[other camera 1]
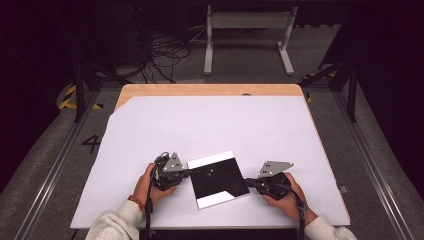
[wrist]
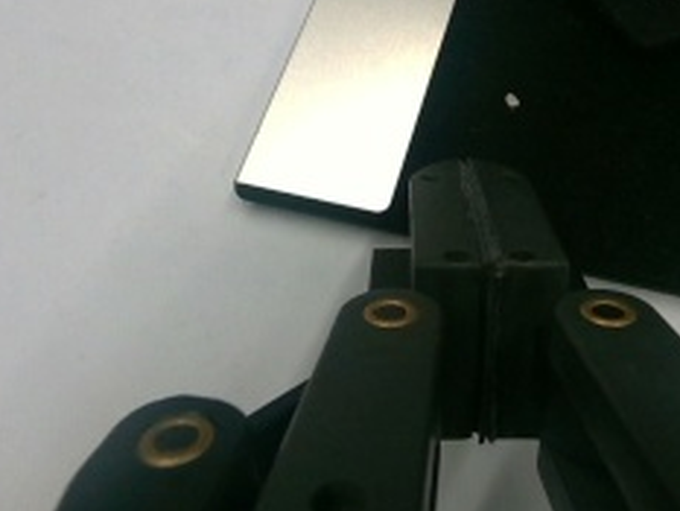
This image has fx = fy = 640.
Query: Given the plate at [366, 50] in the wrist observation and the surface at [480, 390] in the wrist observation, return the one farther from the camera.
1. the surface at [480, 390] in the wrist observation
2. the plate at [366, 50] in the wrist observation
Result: 2
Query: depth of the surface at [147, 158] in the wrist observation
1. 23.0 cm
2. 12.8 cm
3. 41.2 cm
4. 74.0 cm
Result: 2
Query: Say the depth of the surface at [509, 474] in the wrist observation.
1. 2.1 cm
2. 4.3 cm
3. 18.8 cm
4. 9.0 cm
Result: 4
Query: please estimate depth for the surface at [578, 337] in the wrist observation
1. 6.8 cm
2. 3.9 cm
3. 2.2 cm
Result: 1
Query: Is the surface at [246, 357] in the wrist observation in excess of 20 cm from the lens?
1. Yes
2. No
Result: 2
